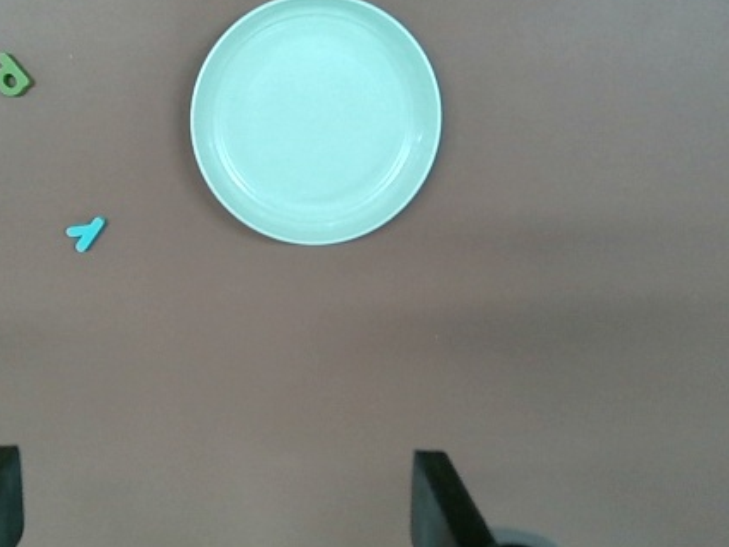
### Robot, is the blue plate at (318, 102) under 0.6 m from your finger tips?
Yes.

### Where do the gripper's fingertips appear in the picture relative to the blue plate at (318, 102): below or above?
Below.

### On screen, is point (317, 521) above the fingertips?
No.

